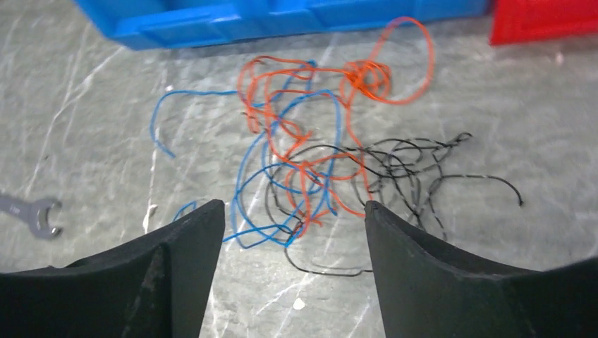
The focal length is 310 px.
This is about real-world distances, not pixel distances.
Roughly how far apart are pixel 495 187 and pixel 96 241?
389mm

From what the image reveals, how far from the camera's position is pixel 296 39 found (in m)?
0.269

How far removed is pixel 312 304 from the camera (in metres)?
0.252

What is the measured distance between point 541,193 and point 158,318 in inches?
9.28

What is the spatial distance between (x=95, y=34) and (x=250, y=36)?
22.6cm

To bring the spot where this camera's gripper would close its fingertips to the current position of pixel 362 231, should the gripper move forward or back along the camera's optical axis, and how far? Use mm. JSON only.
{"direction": "forward", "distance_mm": 92}

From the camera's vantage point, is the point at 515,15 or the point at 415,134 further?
the point at 415,134

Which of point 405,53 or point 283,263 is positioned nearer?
point 405,53

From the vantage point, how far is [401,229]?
0.332ft

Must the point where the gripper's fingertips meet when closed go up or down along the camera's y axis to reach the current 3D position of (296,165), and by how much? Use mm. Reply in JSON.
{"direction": "up", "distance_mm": 21}

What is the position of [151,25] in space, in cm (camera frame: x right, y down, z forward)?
(-12.7, -11.8, 25.2)

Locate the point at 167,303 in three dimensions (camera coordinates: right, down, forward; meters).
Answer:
(-0.040, 0.040, 0.088)

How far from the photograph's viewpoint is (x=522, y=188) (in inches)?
8.20

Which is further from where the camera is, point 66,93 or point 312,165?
point 66,93

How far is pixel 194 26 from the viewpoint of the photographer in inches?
9.64

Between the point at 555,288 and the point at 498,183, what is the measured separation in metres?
0.202

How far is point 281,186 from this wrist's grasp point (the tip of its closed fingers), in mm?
115

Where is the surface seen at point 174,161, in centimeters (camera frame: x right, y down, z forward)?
(-13.0, -0.6, 30.5)

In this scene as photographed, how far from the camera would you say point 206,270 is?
0.122 m

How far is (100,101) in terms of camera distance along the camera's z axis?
1.129 feet

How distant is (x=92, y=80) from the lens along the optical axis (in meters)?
0.350

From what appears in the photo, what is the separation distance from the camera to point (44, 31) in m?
0.383

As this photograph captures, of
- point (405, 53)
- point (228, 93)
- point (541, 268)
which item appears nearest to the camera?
point (541, 268)

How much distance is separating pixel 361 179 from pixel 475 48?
0.128 meters

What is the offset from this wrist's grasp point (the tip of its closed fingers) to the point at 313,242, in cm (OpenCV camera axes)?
(1.3, 4.4, 10.5)

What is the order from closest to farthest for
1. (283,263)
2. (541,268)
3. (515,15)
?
1. (515,15)
2. (541,268)
3. (283,263)

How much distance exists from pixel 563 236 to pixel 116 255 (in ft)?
0.825
